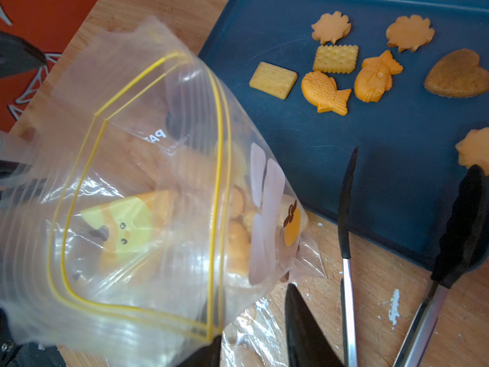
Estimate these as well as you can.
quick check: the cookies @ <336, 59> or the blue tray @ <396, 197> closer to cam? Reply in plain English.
From the camera's viewpoint, the closer of the cookies @ <336, 59> and the blue tray @ <396, 197> is the blue tray.
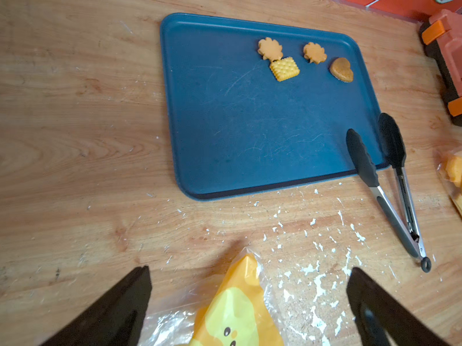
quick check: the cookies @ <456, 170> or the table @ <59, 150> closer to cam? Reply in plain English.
From the camera's viewpoint, the closer of the cookies @ <456, 170> and the table @ <59, 150> is the table.
